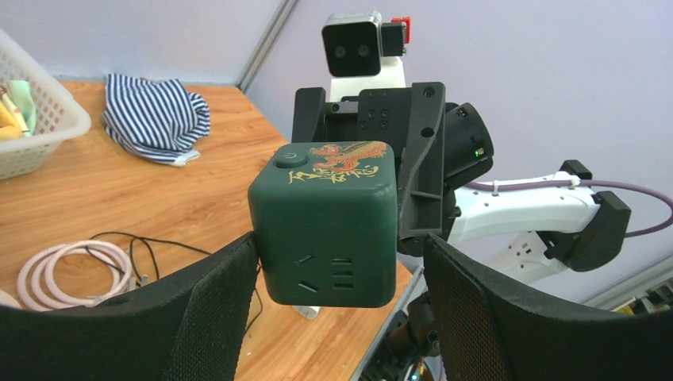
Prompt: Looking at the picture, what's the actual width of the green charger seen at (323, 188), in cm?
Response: 5.3cm

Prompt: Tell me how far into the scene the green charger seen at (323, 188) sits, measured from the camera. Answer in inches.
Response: 4.6in

